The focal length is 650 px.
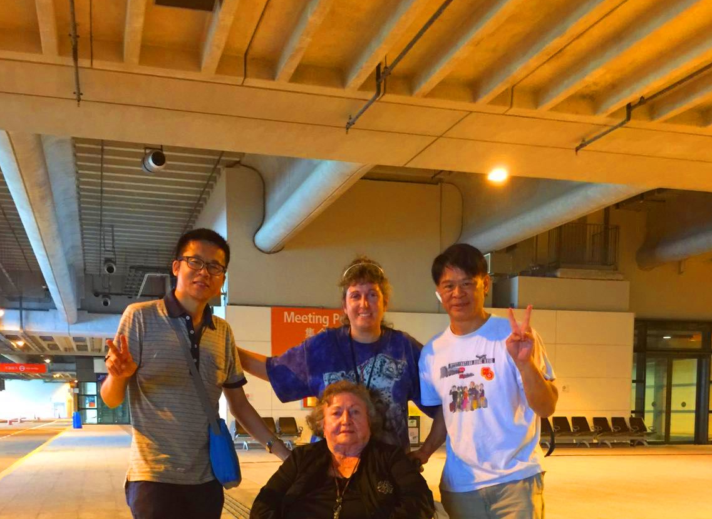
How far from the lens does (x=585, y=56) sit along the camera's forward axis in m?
4.91

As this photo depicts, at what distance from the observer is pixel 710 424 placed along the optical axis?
1555 cm

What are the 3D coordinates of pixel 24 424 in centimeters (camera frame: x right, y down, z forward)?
(-1833, 916, 3581)

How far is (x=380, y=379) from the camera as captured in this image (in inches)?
90.6

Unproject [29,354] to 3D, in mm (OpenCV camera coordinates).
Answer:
(-17772, 5158, 35166)

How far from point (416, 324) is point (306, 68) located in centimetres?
847

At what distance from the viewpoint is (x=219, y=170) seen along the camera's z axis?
11.6m

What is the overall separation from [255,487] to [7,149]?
447 cm

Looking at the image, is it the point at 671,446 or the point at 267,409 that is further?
the point at 671,446

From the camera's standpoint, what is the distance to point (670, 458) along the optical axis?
38.3 ft

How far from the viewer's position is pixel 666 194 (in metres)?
13.9

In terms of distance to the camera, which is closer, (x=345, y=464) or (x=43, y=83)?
(x=345, y=464)

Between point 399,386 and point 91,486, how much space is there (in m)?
6.69

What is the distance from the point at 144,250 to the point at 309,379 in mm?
15226

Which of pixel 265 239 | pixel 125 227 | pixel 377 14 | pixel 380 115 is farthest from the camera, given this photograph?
pixel 125 227

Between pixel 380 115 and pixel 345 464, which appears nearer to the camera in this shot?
pixel 345 464

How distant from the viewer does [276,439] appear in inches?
98.4

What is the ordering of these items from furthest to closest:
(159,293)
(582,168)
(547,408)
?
(159,293) → (582,168) → (547,408)

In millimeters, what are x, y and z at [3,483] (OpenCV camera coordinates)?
(-4478, 2851, 8222)

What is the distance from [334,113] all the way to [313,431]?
3523 mm

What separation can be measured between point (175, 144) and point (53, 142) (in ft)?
11.8

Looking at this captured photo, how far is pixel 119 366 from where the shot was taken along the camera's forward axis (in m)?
1.91

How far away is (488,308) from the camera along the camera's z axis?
43.0 ft
